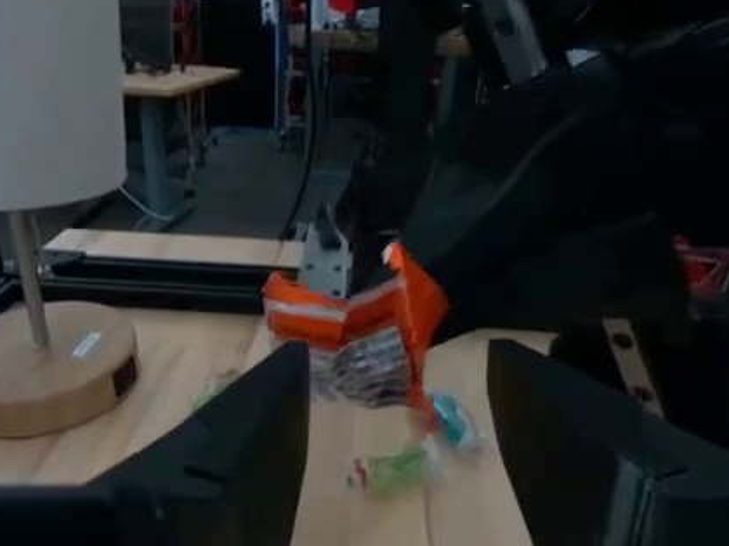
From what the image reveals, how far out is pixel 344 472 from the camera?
37.9cm

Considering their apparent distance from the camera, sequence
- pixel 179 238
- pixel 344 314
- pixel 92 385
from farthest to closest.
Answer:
pixel 179 238, pixel 92 385, pixel 344 314

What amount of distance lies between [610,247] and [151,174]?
281.3 cm

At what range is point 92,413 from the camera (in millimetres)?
402

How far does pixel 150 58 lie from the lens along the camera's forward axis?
9.084 feet

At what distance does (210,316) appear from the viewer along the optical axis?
544mm

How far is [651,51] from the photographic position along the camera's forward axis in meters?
0.142

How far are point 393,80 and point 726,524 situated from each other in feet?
1.474

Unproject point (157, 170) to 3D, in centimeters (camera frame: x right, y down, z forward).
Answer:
(-101.0, -49.8, 268.7)

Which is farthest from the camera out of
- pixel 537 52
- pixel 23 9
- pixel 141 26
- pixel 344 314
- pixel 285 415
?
pixel 141 26

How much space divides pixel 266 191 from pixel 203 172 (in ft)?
1.640

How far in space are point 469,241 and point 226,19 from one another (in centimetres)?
351.1

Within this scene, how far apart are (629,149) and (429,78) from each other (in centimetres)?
35.2

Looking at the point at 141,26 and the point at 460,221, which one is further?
the point at 141,26

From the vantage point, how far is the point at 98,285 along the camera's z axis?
551 mm

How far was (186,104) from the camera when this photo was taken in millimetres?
3039

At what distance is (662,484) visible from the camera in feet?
0.191

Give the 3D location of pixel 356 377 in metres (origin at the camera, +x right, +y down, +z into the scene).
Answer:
(-0.002, 0.023, 0.125)

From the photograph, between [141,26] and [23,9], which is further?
[141,26]

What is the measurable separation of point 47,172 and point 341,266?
32.6 centimetres

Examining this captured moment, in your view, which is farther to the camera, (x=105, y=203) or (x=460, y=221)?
(x=105, y=203)

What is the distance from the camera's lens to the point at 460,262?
128mm

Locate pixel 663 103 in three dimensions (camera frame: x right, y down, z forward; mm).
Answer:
(74, -42, 142)
